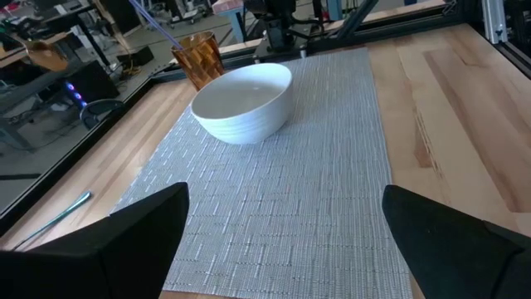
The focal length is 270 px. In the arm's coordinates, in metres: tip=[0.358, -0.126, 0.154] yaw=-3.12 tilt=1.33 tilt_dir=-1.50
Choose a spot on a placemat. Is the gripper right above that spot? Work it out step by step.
Placemat: at (288, 239)
Going straight down, the gripper lands: below the image
Gap right in the image ~ -0.022 m
Gap up in the image ~ 0.094 m
Image right, in the arm's axes = (cos(yaw), sin(yaw)) = (cos(-3.12), sin(-3.12)) = (-1.000, -0.022)
Image up, in the arm's axes = (-sin(yaw), cos(yaw)) = (0.022, -1.000)
Move = gap right * image right + gap up * image up = -0.022 * (-1.000, -0.022) + 0.094 * (0.022, -1.000) = (0.024, -0.094) m
Goal = tip + move = (0.358, -0.126) + (0.024, -0.094) = (0.382, -0.220) m
Length of the move = sqrt(0.024**2 + (-0.094)**2) = 0.097 m
Lined up (within 0.02 m)? 0.097 >= 0.02, so no
